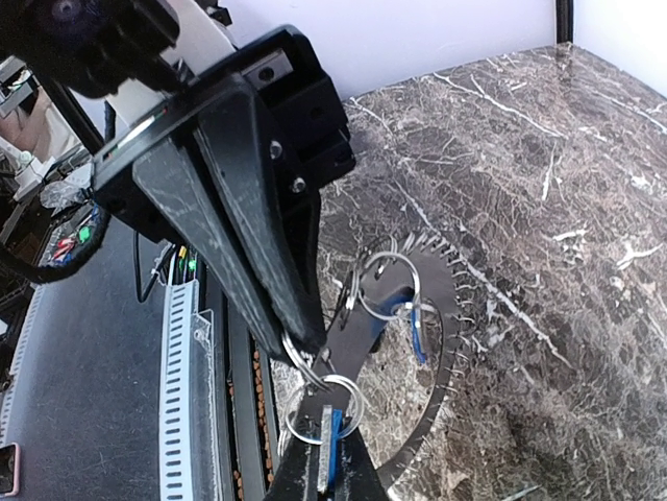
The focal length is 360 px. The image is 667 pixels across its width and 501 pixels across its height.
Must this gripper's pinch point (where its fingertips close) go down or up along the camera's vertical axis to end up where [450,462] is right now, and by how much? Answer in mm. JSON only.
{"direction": "down", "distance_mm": 100}

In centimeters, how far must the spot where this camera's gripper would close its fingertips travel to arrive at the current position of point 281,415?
20.9

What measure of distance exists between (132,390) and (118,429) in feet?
0.156

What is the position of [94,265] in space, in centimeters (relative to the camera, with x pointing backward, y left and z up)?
(-51.5, 38.4, -2.3)

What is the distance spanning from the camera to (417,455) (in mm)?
227

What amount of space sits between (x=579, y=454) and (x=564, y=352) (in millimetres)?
84

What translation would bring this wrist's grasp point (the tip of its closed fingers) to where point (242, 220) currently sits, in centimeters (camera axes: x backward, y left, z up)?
(-0.3, 2.3, 6.0)

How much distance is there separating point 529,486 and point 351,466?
216 mm

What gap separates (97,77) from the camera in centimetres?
7.6

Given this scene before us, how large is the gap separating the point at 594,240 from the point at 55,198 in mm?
1018

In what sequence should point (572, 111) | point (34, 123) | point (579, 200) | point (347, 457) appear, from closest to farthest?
1. point (347, 457)
2. point (579, 200)
3. point (572, 111)
4. point (34, 123)

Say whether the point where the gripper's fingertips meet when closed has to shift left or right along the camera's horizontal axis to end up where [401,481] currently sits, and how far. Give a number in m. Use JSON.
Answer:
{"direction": "right", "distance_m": 0.056}

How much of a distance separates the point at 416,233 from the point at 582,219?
18.1cm

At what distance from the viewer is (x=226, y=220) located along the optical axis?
9.9 cm

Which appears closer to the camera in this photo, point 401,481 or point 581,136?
point 401,481

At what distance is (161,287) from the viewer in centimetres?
42.4

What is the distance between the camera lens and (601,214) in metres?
0.297

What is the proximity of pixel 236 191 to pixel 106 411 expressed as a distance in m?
0.371

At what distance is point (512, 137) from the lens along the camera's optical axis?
0.409 meters

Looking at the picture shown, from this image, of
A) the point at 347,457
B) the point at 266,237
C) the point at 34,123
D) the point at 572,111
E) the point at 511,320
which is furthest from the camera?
the point at 34,123

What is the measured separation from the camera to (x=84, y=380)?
0.362 metres

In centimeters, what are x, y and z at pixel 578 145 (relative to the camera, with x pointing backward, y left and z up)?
(-36.4, -32.7, 13.6)

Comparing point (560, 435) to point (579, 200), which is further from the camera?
point (579, 200)

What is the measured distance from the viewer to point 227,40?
0.113 meters

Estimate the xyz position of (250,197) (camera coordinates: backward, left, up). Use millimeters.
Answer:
(-97, 20, 15)

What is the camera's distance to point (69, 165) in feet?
2.925
